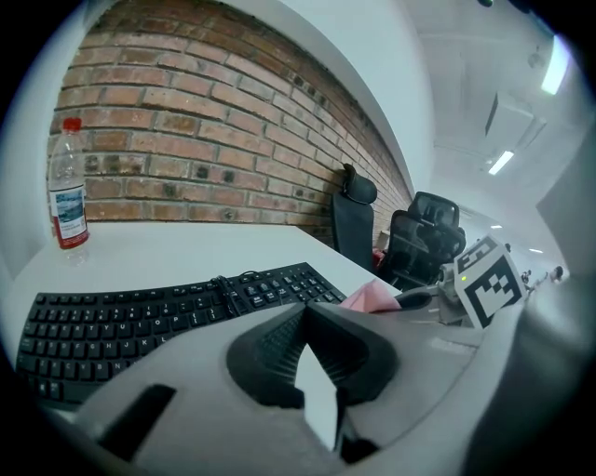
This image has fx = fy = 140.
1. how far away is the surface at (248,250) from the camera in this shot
31.4 cm
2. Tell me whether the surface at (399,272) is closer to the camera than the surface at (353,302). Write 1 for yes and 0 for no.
0
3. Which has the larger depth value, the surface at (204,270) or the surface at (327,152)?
The surface at (327,152)
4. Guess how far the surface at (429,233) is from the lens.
68.8 cm
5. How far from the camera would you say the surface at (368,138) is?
72.7 cm
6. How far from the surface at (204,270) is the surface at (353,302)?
24.4 cm
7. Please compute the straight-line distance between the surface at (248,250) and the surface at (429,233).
98.7 cm
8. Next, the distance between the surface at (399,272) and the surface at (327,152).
88.0 cm
